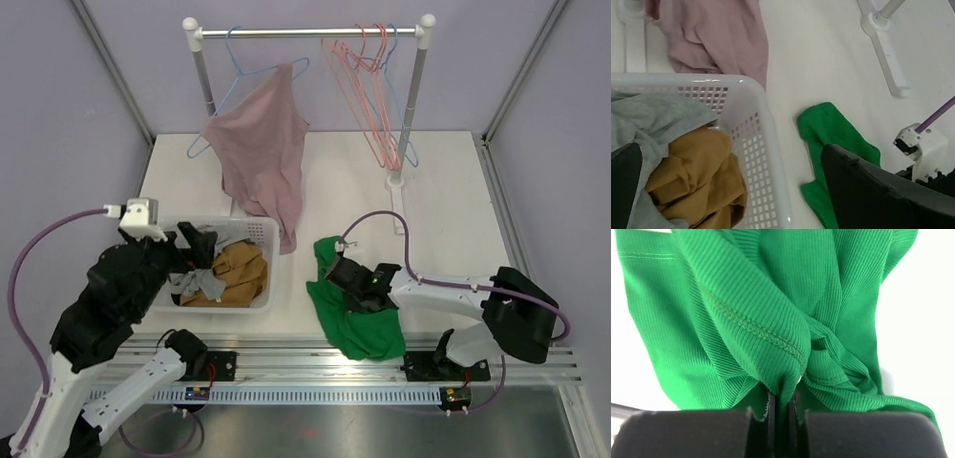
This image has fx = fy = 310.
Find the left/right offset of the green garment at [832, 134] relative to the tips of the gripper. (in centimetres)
right by 16.8cm
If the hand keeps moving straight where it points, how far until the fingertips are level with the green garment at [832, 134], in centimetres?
24.7cm
